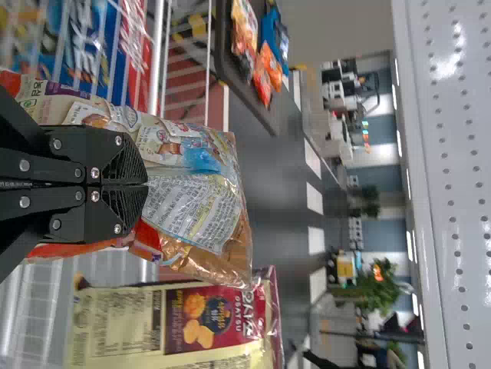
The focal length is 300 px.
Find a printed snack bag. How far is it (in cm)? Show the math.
Position in the image: (192, 324)
Endpoints: (74, 317), (279, 317)
Size in the image = 279 − 74 = 205 px
True size ≈ 22.0 cm
Distance = focal length × true size / size in the image = 300 × 22.0 / 205 = 32.2 cm
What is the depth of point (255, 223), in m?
3.70
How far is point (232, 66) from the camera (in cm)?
122.1
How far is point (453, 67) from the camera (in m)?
0.31
